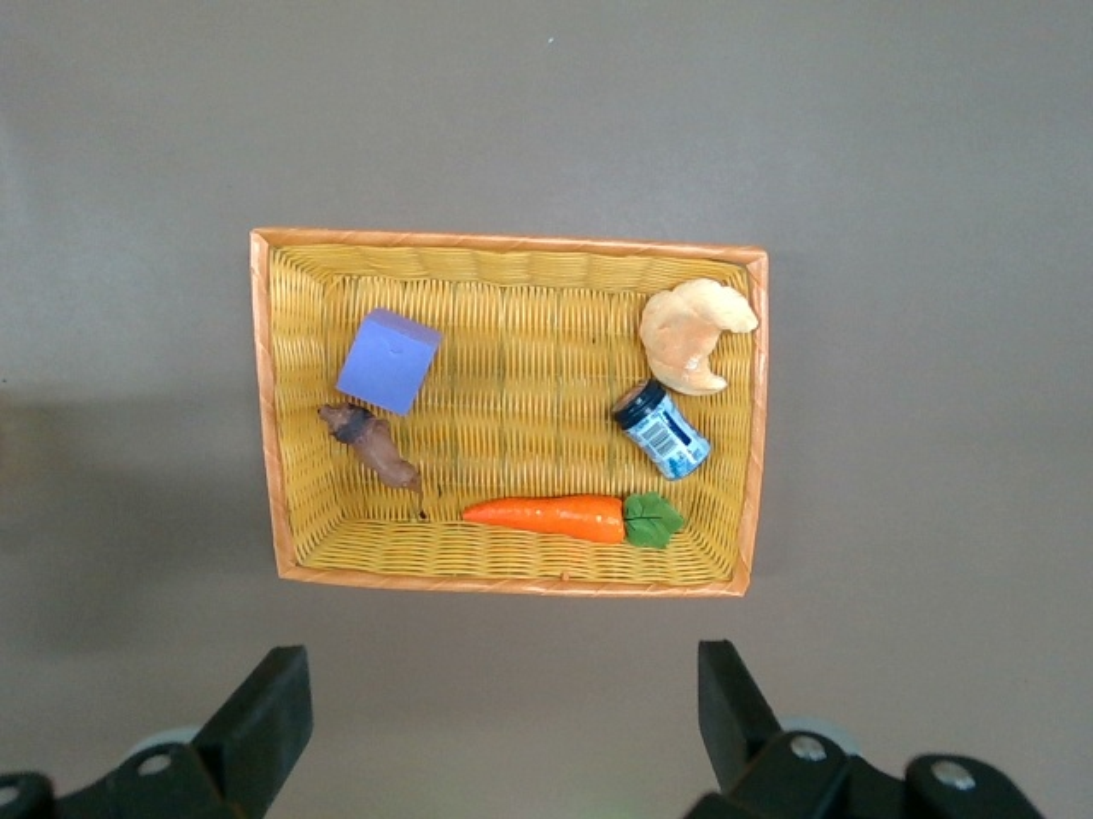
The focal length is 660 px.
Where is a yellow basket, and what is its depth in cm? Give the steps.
Pixel: (537, 316)
Opposite edges: (262, 405), (763, 425)
Span in the image = √((763 - 262)² + (425 - 405)²) = 501 px
Physical span ≈ 39.3 cm
Depth = focal length × physical span / span in the image = 660 × 39.3 / 501 = 51.8 cm
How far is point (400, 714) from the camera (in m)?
0.632
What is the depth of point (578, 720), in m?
0.634
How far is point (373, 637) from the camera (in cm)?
61.9
